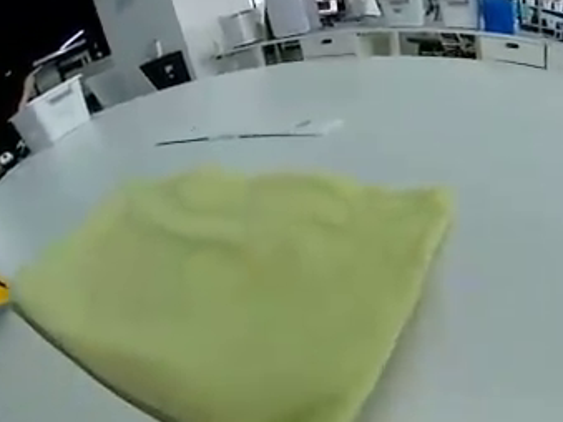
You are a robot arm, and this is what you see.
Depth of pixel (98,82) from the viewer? Around 1698 mm.
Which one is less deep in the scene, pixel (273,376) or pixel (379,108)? Pixel (273,376).
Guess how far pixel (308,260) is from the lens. Around 208 mm.
